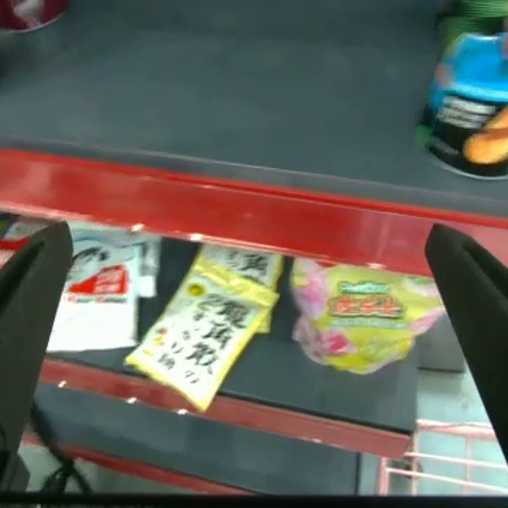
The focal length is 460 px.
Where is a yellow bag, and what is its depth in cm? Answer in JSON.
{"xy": [186, 353], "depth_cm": 63.9}
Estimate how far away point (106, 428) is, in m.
1.019
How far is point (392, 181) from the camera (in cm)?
24.6
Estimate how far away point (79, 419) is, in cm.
103.0
